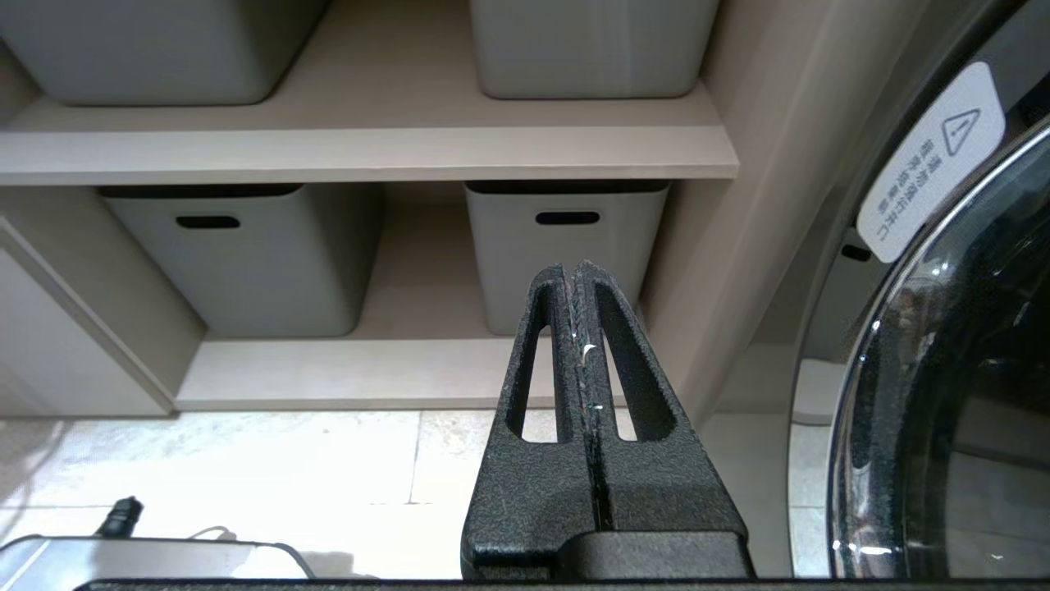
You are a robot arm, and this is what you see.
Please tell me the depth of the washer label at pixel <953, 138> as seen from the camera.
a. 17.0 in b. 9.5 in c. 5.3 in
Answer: b
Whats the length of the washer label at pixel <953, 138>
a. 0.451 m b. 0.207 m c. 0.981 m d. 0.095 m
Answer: d
